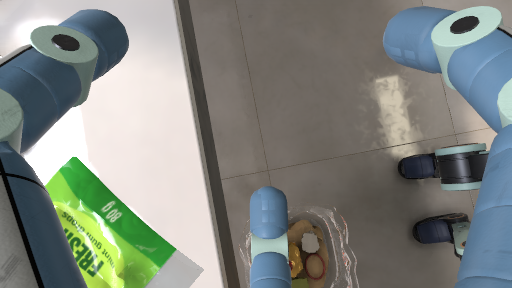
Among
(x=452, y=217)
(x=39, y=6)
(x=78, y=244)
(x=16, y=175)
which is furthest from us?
(x=452, y=217)

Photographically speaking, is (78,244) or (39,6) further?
(39,6)

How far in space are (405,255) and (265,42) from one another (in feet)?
2.65

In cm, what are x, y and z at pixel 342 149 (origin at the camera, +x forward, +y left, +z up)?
(111.3, -27.5, -1.8)

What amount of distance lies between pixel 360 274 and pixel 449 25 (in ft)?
3.63

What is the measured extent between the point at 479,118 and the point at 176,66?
111.1 centimetres

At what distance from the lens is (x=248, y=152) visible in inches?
44.37

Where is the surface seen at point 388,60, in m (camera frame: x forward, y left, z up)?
(1.132, -0.429, 0.270)

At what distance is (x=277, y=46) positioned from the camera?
1.16 metres

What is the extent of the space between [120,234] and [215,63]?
3.095 ft

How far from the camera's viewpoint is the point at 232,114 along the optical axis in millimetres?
1141

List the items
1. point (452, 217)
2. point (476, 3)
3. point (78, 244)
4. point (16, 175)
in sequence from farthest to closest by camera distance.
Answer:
point (476, 3), point (452, 217), point (78, 244), point (16, 175)

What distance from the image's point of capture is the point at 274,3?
1.17 metres

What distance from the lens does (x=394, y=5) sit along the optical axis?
3.767 ft

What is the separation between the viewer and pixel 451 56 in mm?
89

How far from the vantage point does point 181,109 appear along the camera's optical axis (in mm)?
300

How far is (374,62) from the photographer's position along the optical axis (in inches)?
44.64

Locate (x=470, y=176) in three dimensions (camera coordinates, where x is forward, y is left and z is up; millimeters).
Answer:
(680, -417, -63)

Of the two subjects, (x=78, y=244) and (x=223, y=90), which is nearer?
(x=78, y=244)

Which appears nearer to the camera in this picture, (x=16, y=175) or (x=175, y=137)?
(x=16, y=175)

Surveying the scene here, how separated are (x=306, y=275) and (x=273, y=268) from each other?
935 mm

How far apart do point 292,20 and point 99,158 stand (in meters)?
0.99

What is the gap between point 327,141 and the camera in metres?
1.12
